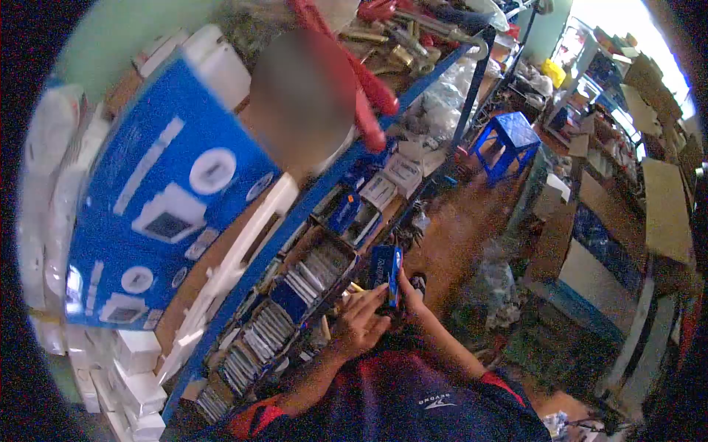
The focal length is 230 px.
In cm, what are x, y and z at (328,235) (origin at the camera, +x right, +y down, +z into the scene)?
(-11.2, 4.6, 69.0)

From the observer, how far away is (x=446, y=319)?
115.8 cm

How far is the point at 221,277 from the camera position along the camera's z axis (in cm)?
15.4

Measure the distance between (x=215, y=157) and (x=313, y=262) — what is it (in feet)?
1.874

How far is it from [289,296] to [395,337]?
381mm

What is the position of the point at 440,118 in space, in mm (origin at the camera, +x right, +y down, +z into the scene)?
(272, -373, 735)

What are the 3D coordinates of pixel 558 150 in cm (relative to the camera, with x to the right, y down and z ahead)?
(164.9, -60.2, 134.2)

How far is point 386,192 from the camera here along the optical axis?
0.729 m

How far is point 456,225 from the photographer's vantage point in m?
1.364

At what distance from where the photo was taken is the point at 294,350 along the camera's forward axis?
0.607 metres

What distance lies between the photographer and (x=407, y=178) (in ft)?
2.417

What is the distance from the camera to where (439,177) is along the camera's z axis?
1398mm

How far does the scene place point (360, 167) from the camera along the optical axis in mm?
710

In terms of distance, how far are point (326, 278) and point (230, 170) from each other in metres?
0.542

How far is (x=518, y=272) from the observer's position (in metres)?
0.875
